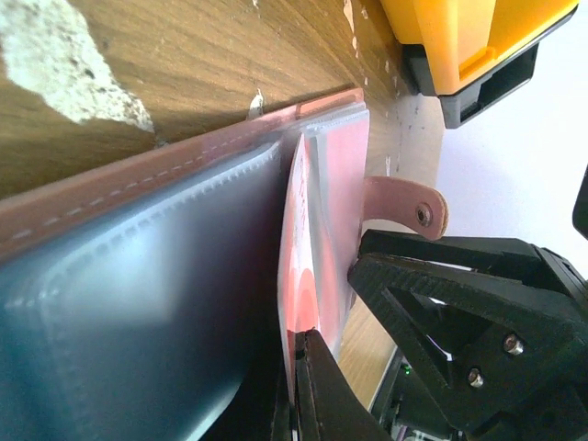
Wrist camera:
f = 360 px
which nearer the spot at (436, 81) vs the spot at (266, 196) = spot at (266, 196)
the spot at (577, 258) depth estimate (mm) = 570
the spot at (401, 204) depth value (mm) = 155
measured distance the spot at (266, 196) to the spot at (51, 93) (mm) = 45
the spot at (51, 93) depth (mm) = 43
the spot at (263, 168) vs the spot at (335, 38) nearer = spot at (263, 168)
